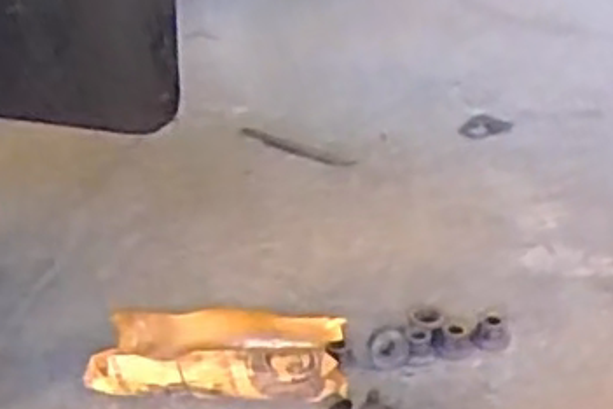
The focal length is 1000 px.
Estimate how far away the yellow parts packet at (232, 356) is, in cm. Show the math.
Opposite edges: (83, 372), (347, 380)
Real size ≈ 19.2 cm
Size in pixels = √((347 − 83)² + (380 − 372)²) = 264 px
Distance from the camera = focal length × real size / size in pixels = 1000 × 19.2 / 264 = 72.7 cm
